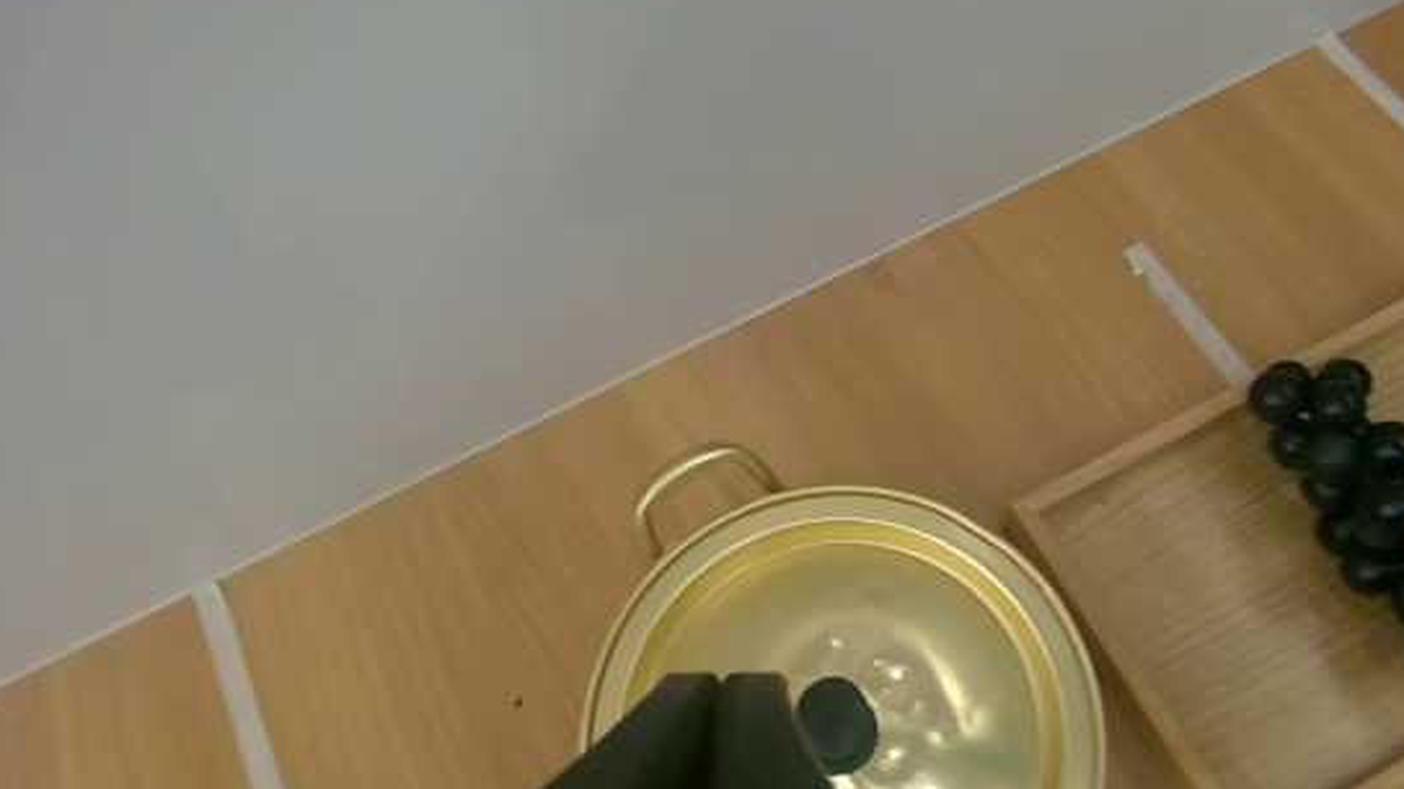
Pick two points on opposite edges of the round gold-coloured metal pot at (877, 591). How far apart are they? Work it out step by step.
Actual size ≈ 16.6 cm
Edges: (650, 574), (1103, 782)
Size in pixels = √((1103 − 650)² + (782 − 574)²) = 498 px
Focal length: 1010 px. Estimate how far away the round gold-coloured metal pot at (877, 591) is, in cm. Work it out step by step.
Distance from the camera = focal length × actual size / size in pixels = 1010 × 16.6 / 498 = 33.7 cm
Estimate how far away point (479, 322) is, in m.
0.394
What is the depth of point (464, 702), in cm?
41.6
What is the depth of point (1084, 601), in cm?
39.2
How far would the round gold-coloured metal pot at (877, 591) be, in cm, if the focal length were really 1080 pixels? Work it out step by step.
Distance from the camera = focal length × actual size / size in pixels = 1080 × 16.6 / 498 = 36.0 cm
